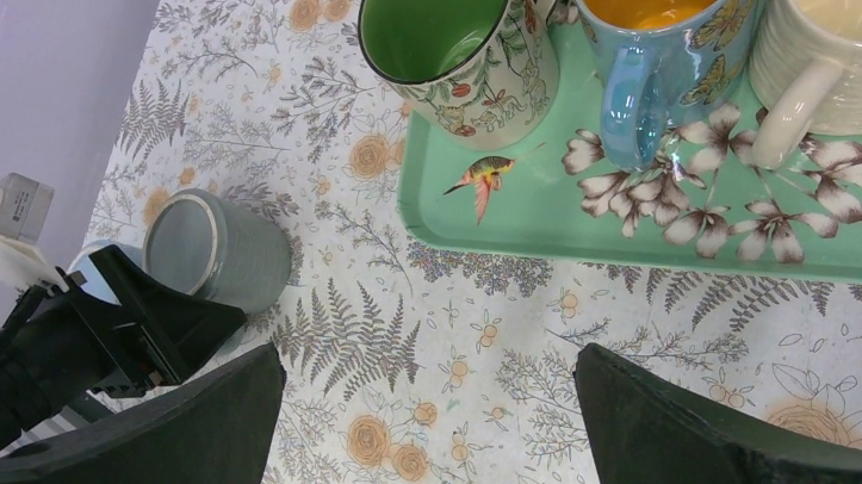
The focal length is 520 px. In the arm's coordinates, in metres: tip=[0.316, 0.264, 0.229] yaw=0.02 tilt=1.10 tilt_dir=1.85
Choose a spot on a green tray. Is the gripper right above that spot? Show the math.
Green tray: at (535, 223)
Going straight down, the gripper lands at: (583, 367)
Error right in the image ~ -0.026 m
Error up in the image ~ 0.102 m
Image right, in the arm's axes = (cos(yaw), sin(yaw)) = (cos(0.02), sin(0.02)) = (1.000, 0.020)
Image up, in the arm's axes = (-sin(yaw), cos(yaw)) = (-0.020, 1.000)
Move = error right * image right + error up * image up = -0.026 * (1.000, 0.020) + 0.102 * (-0.020, 1.000) = (-0.028, 0.101) m
New position = tip + move = (0.316, 0.264) + (-0.028, 0.101) = (0.288, 0.365) m
Length of the move = sqrt((-0.028)**2 + 0.101**2) = 0.105 m
Lined up (within 0.02 m)? 0.105 >= 0.02, so no
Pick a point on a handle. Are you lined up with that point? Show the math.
Handle: at (785, 125)
Going straight down, the gripper lands at: (583, 367)
Error right in the image ~ 0.117 m
Error up in the image ~ 0.112 m
Image right, in the arm's axes = (cos(yaw), sin(yaw)) = (cos(0.02), sin(0.02)) = (1.000, 0.020)
Image up, in the arm's axes = (-sin(yaw), cos(yaw)) = (-0.020, 1.000)
Move = error right * image right + error up * image up = 0.117 * (1.000, 0.020) + 0.112 * (-0.020, 1.000) = (0.115, 0.114) m
New position = tip + move = (0.316, 0.264) + (0.115, 0.114) = (0.431, 0.378) m
Length of the move = sqrt(0.115**2 + 0.114**2) = 0.162 m
Lined up (within 0.02 m)? 0.162 >= 0.02, so no
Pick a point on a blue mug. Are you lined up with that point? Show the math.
Blue mug: at (673, 44)
Going straight down, the gripper lands at: (583, 367)
Error right in the image ~ 0.072 m
Error up in the image ~ 0.147 m
Image right, in the arm's axes = (cos(yaw), sin(yaw)) = (cos(0.02), sin(0.02)) = (1.000, 0.020)
Image up, in the arm's axes = (-sin(yaw), cos(yaw)) = (-0.020, 1.000)
Move = error right * image right + error up * image up = 0.072 * (1.000, 0.020) + 0.147 * (-0.020, 1.000) = (0.069, 0.148) m
New position = tip + move = (0.316, 0.264) + (0.069, 0.148) = (0.385, 0.412) m
Length of the move = sqrt(0.069**2 + 0.148**2) = 0.163 m
Lined up (within 0.02 m)? 0.163 >= 0.02, so no
